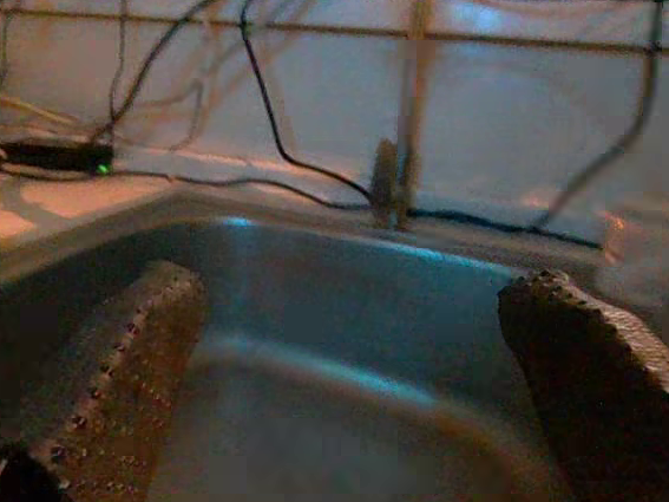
[INFO] the point at (437,439) camera range (m): 0.460
[INFO] sensor-to-point at (393,28) distance (m): 0.476
[INFO] estimated depth of the point at (327,160) (m): 0.559
[INFO] the point at (474,164) z-depth (m): 0.513
[INFO] the point at (405,307) camera distance (m): 0.480
[INFO] the point at (139,200) z distance from camera (m): 0.535
[INFO] the point at (499,235) range from camera (m): 0.508
